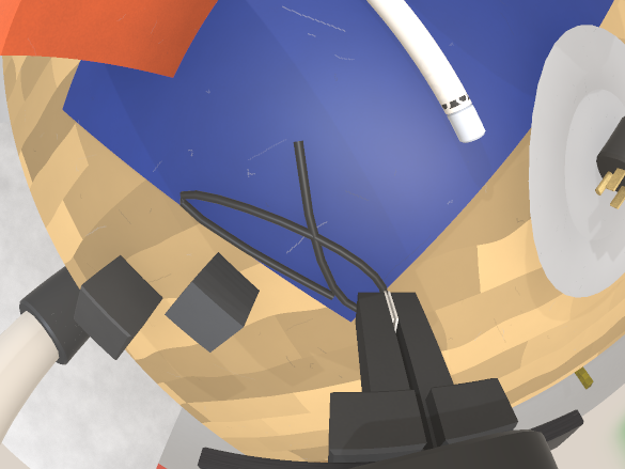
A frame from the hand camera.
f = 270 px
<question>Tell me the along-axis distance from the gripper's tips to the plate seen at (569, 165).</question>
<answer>Close to 2 cm.</answer>
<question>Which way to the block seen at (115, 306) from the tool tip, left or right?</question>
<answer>The block seen at (115, 306)? left.</answer>
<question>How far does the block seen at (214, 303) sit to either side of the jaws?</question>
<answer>7 cm left or so.</answer>
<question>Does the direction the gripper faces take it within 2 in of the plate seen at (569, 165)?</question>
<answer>nope</answer>
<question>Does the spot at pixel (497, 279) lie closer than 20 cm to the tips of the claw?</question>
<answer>yep</answer>
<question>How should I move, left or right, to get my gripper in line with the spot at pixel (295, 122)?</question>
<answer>Left.</answer>
